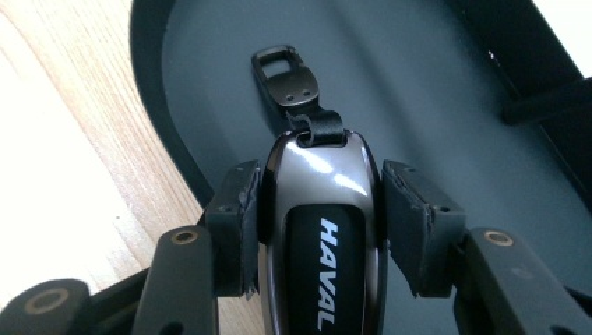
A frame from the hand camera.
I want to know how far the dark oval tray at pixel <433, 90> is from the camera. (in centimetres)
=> 15.0 cm
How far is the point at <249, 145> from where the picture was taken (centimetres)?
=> 14.3 cm
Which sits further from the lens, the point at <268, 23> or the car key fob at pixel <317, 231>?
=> the point at <268, 23>
